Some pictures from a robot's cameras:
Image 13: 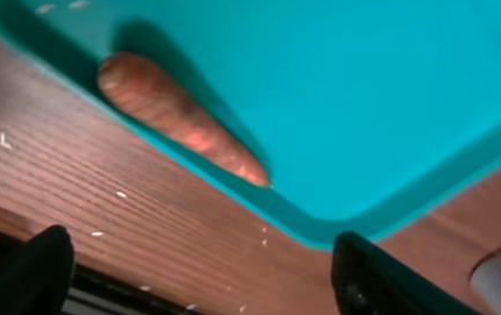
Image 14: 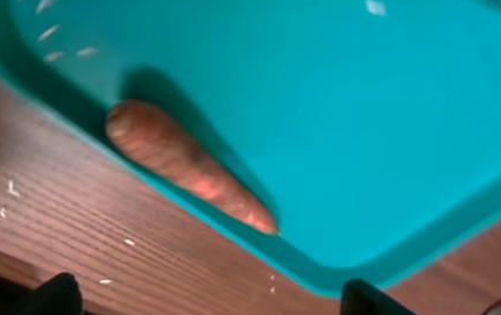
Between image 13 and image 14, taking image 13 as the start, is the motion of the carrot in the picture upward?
No.

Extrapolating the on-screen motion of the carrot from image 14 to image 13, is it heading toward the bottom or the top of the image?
The top.

